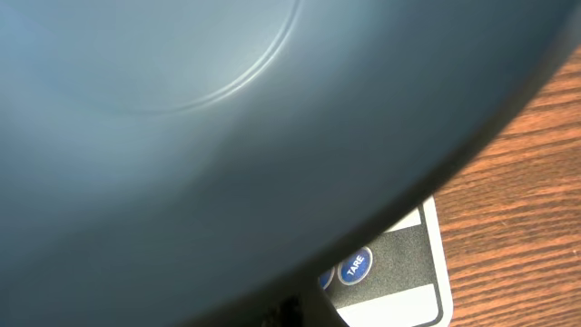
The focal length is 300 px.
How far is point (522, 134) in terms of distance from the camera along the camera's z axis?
0.131 m

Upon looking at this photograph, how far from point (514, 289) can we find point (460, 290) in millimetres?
24

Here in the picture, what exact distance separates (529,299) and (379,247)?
3.16 inches

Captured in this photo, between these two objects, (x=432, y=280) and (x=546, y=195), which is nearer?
(x=432, y=280)

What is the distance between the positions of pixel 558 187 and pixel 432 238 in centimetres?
7.3

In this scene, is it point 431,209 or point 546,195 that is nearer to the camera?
point 431,209

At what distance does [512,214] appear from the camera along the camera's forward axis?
12.9cm

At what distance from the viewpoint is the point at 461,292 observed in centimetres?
12.7

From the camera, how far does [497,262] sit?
128 millimetres

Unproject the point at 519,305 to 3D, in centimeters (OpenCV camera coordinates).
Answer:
(10.0, 6.2, 12.7)

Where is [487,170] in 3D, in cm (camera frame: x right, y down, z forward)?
(8.6, 0.3, 12.9)

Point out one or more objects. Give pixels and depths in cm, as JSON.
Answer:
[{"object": "TARE button", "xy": [353, 266], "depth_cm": 10.7}, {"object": "scale", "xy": [413, 282], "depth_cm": 10.9}]

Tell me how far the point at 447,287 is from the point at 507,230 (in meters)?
0.044

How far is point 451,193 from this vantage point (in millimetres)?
128

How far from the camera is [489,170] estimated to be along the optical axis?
0.130 metres

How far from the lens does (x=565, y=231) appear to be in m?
0.129

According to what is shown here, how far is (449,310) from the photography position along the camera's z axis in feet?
0.365
